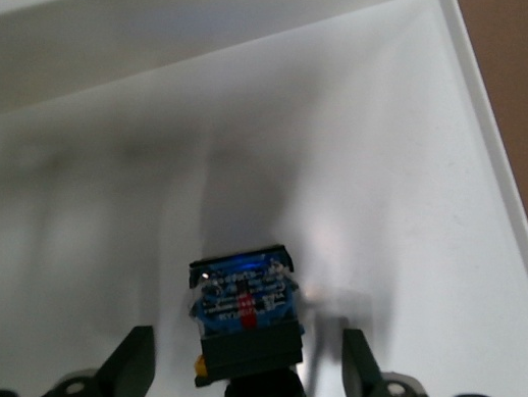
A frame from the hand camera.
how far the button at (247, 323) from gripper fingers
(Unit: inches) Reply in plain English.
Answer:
Straight-line range from the fingertips to the button at (247, 323): 1.5 in.
